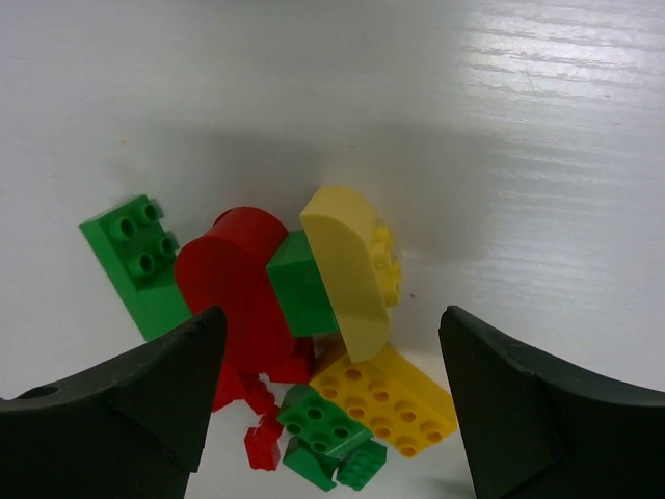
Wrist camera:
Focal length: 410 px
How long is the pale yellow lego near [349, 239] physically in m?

0.061m.

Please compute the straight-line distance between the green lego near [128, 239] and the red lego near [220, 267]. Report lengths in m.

0.041m.

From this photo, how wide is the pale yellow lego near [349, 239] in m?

0.026m.

